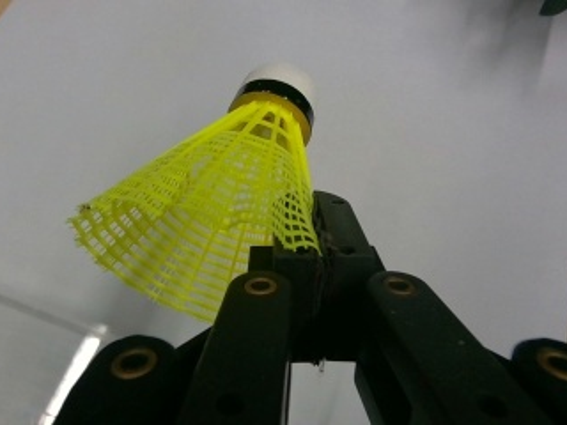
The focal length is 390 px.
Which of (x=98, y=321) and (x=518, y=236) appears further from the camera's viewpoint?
(x=518, y=236)

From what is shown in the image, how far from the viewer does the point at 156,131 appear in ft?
0.97

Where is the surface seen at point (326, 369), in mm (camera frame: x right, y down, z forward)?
(29, 104, 255)

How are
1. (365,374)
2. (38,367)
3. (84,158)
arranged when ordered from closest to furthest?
(365,374) < (38,367) < (84,158)

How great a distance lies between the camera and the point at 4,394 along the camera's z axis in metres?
0.24

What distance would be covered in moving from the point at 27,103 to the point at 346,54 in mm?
263

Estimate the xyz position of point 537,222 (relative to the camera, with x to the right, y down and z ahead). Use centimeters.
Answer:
(19.4, 0.8, 29.8)

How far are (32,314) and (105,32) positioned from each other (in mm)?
232

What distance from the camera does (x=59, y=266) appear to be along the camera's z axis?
0.26 m

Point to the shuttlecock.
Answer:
(209, 208)

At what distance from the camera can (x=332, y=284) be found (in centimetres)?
8.2

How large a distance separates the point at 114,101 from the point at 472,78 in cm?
29.8

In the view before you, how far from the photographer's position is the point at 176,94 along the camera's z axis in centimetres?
30.7

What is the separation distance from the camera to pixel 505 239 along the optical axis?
0.955 ft

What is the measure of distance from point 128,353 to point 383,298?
0.04 meters

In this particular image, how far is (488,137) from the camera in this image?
1.034ft

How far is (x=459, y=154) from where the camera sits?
0.31 m

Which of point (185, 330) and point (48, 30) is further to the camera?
point (48, 30)
